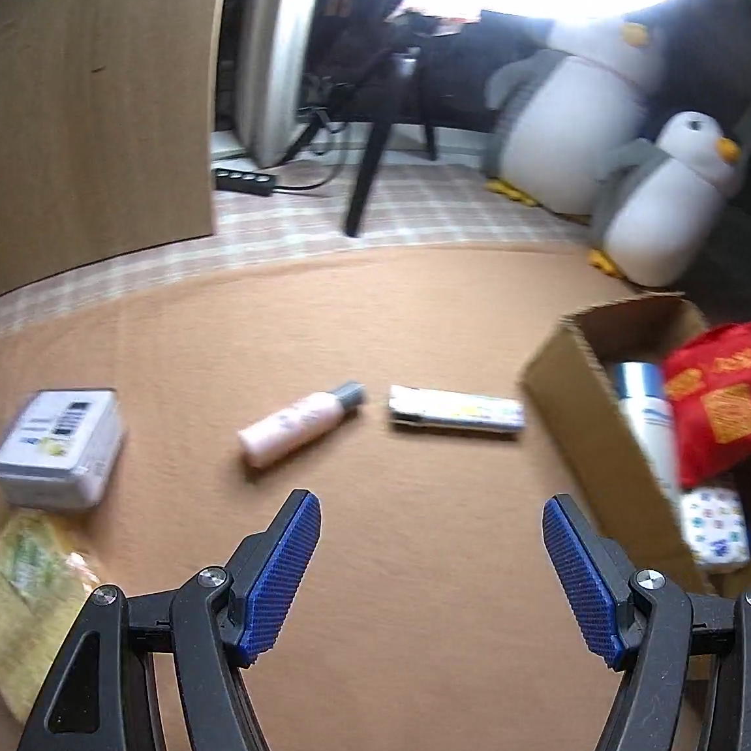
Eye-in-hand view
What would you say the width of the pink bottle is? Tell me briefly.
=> Maybe 24mm.
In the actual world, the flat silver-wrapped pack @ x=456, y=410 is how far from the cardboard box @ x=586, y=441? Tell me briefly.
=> Estimated: 81mm.
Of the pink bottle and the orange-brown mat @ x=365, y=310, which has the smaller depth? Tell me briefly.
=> The pink bottle is closest.
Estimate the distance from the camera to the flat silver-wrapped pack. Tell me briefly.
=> 237mm from the camera.
